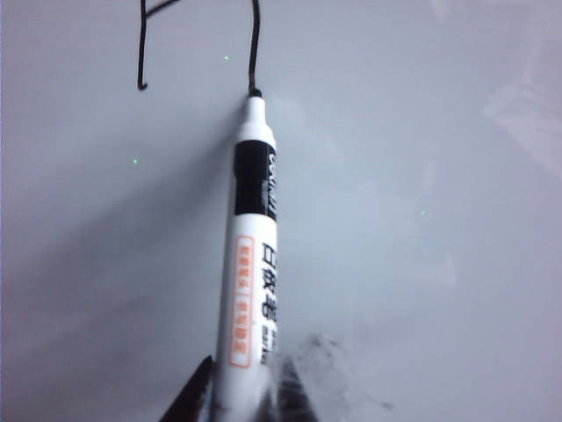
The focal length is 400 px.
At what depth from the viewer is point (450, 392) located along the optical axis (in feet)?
0.65

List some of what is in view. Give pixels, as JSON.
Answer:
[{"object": "whiteboard", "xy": [421, 221]}, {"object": "marker pen", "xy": [250, 255]}]
